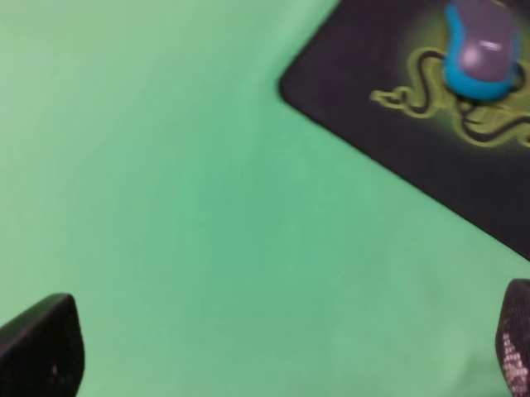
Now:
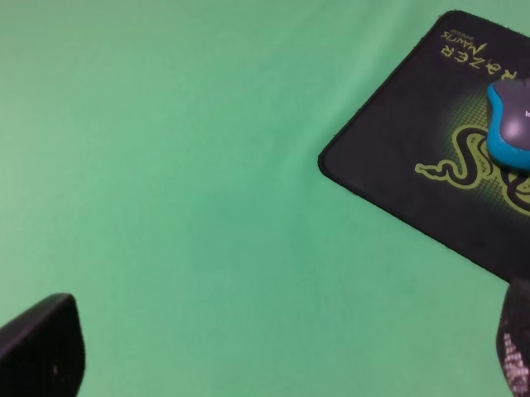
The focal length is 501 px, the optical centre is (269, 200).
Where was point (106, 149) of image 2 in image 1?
[46, 69]
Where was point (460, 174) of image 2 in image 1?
[416, 102]
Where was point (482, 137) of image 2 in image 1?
[437, 61]
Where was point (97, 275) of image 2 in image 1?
[53, 211]
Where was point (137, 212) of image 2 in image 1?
[89, 143]
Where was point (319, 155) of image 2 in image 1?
[277, 79]
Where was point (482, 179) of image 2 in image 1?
[436, 107]
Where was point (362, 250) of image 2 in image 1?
[319, 181]
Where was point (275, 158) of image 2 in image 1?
[232, 82]
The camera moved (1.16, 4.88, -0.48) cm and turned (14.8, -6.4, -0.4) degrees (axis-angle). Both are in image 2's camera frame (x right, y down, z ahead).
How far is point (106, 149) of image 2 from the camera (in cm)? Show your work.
Same point in image 1: (46, 69)
Lens distortion: small
Without the rotation = (46, 69) rotated by (-14.8, 6.4, 0.4) degrees = (117, 203)
Disparity in y = 203 - 149 = 54 px
Pixels from centre = 203 - 200 = 3 px
Depth = (focal length * move down - pixels from centre * move ahead) / disparity = (501 * 4.88 - 3 * (-0.48)) / 54 = (2444.88 - (-1.44)) / 54 = 2446.32 / 54 = 45.3 cm
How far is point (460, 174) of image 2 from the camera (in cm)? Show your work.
Same point in image 1: (416, 102)
Lens distortion: small
Without the rotation = (416, 102) rotated by (-14.8, 6.4, 0.4) degrees = (477, 233)
Disparity in y = 233 - 174 = 59 px
Pixels from centre = 233 - 200 = 33 px
Depth = (focal length * move down - pixels from centre * move ahead) / disparity = (501 * 4.88 - 33 * (-0.48)) / 59 = (2444.88 - (-15.84)) / 59 = 2460.72 / 59 = 41.7 cm
